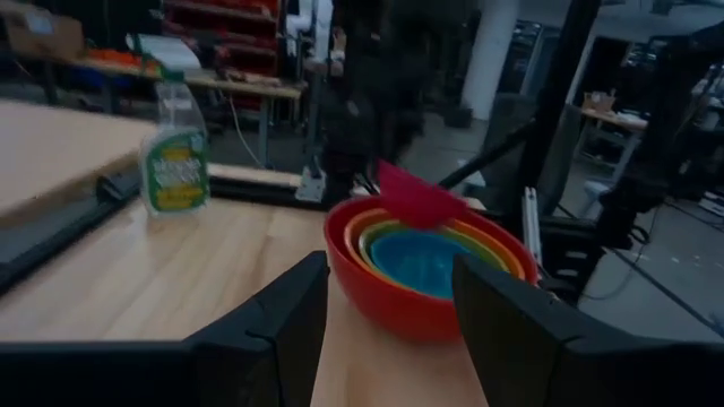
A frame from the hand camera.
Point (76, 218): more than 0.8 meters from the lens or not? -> no
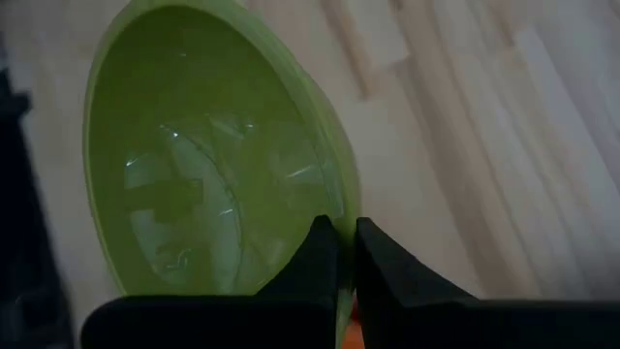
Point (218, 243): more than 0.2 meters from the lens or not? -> no
